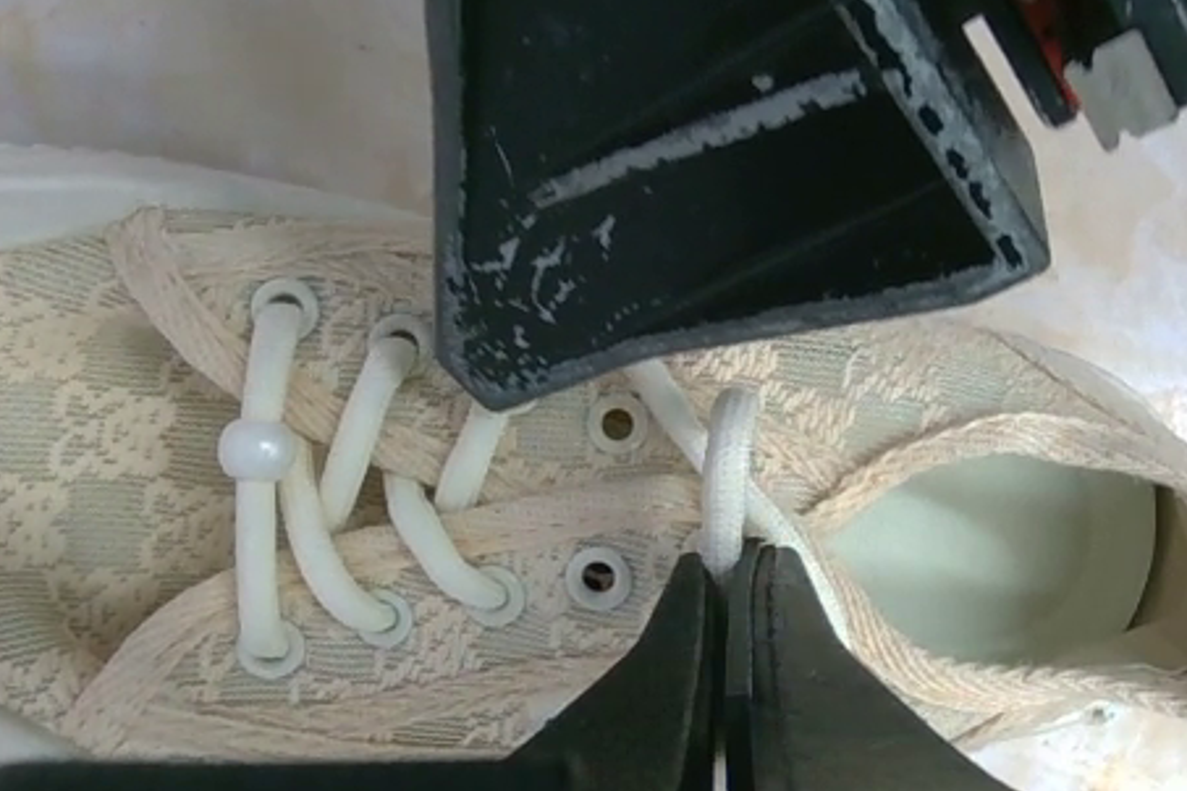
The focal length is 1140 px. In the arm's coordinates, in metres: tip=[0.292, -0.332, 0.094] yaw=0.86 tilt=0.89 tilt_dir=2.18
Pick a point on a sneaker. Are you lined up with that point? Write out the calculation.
Sneaker: pixel (205, 546)
Going straight down, the gripper lands at: (629, 521)
Error right in the picture ≈ -0.070 m
Error up in the picture ≈ 0.003 m
Picture right, in the arm's axes = (cos(yaw), sin(yaw)) = (cos(0.86), sin(0.86)) = (0.652, 0.758)
Picture up, in the arm's axes = (-sin(yaw), cos(yaw)) = (-0.758, 0.652)
Move = error right × picture right + error up × picture up = -0.070 × (0.652, 0.758) + 0.003 × (-0.758, 0.652) = (-0.048, -0.051) m
New position = tip + move = (0.292, -0.332) + (-0.048, -0.051) = (0.244, -0.383) m
Length of the move = √((-0.048)² + (-0.051)²) = 0.070 m
Lined up (within 0.02 m)? 0.070 ≥ 0.02, so no
